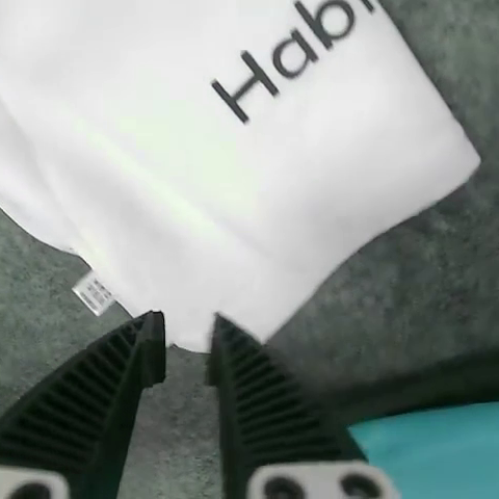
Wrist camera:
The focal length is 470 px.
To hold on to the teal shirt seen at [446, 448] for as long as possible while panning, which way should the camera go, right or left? right
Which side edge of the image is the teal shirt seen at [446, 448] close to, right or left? right
